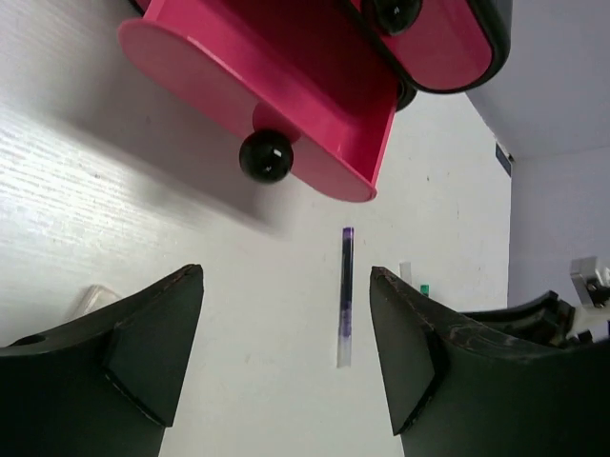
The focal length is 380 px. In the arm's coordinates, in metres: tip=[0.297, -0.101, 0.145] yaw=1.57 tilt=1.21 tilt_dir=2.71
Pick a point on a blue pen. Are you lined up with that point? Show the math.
Blue pen: at (344, 347)
Spot straight below the gripper: (138, 276)
Error right in the picture ≈ 0.214 m
Error up in the picture ≈ -0.070 m
Picture right, in the arm's axes = (cos(yaw), sin(yaw)) = (cos(1.57), sin(1.57)) = (0.001, 1.000)
Picture up, in the arm's axes = (-sin(yaw), cos(yaw)) = (-1.000, 0.001)
Move = error right × picture right + error up × picture up = 0.214 × (0.001, 1.000) + (-0.070) × (-1.000, 0.001) = (0.070, 0.214) m
Target = tip + move = (0.297, -0.101) + (0.070, 0.214) = (0.367, 0.113) m
Length of the move = √(0.070² + 0.214²) = 0.225 m
Lined up (within 0.02 m)? 0.225 ≥ 0.02, so no
